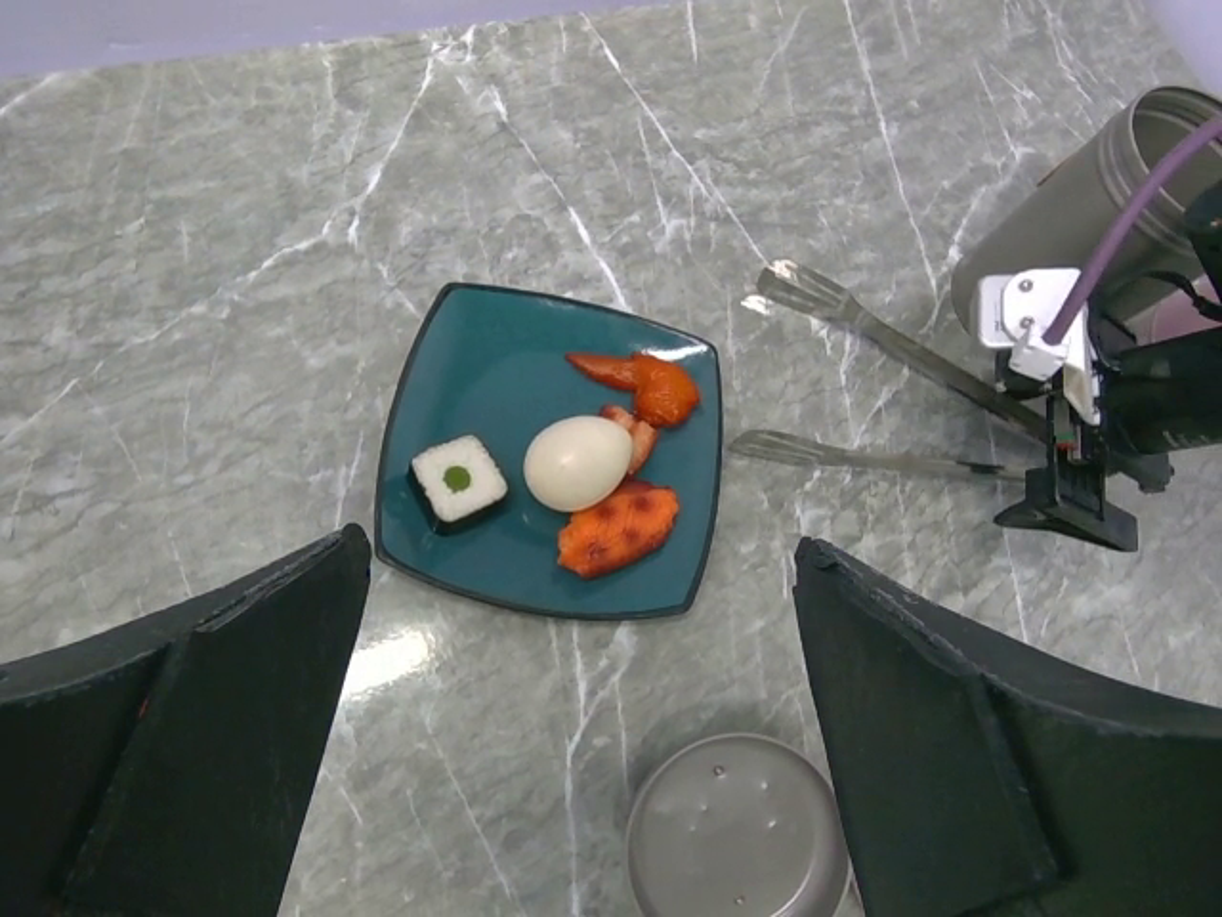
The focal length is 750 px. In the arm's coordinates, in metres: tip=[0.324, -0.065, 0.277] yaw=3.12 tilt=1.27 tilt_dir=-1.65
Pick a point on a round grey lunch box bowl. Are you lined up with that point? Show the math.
Round grey lunch box bowl: at (736, 835)
Where the gripper would land, going straight down: (499, 684)
Gap right in the picture ≈ 0.125 m
Gap up in the picture ≈ -0.071 m
Picture right, in the arm's axes = (cos(yaw), sin(yaw)) = (cos(3.12), sin(3.12)) = (-1.000, 0.022)
Picture up, in the arm's axes = (-sin(yaw), cos(yaw)) = (-0.022, -1.000)
Move = gap right · picture right + gap up · picture up = 0.125 · (-1.000, 0.022) + (-0.071) · (-0.022, -1.000) = (-0.123, 0.074) m
Goal = tip + move = (0.324, -0.065) + (-0.123, 0.074) = (0.201, 0.009) m
Length of the move = √((-0.123)² + 0.074²) = 0.144 m
Lined up (within 0.02 m)? 0.144 ≥ 0.02, so no
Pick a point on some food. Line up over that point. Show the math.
Food: at (608, 535)
Where the gripper would land, going straight down: (499, 684)
Gap right in the picture ≈ 0.050 m
Gap up in the picture ≈ 0.074 m
Picture right, in the arm's axes = (cos(yaw), sin(yaw)) = (cos(3.12), sin(3.12)) = (-1.000, 0.022)
Picture up, in the arm's axes = (-sin(yaw), cos(yaw)) = (-0.022, -1.000)
Move = gap right · picture right + gap up · picture up = 0.050 · (-1.000, 0.022) + 0.074 · (-0.022, -1.000) = (-0.052, -0.073) m
Goal = tip + move = (0.324, -0.065) + (-0.052, -0.073) = (0.272, -0.138) m
Length of the move = √((-0.052)² + (-0.073)²) = 0.090 m
Lined up before the move (within 0.02 m)? 0.090 ≥ 0.02, so no
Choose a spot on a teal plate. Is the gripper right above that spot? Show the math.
Teal plate: at (489, 373)
Where the gripper would land, going straight down: (499, 684)
Gap right in the picture ≈ -0.019 m
Gap up in the picture ≈ 0.170 m
Picture right, in the arm's axes = (cos(yaw), sin(yaw)) = (cos(3.12), sin(3.12)) = (-1.000, 0.022)
Picture up, in the arm's axes = (-sin(yaw), cos(yaw)) = (-0.022, -1.000)
Move = gap right · picture right + gap up · picture up = -0.019 · (-1.000, 0.022) + 0.170 · (-0.022, -1.000) = (0.015, -0.170) m
Goal = tip + move = (0.324, -0.065) + (0.015, -0.170) = (0.339, -0.235) m
Length of the move = √(0.015² + (-0.170)²) = 0.171 m
Lined up (within 0.02 m)? 0.171 ≥ 0.02, so no
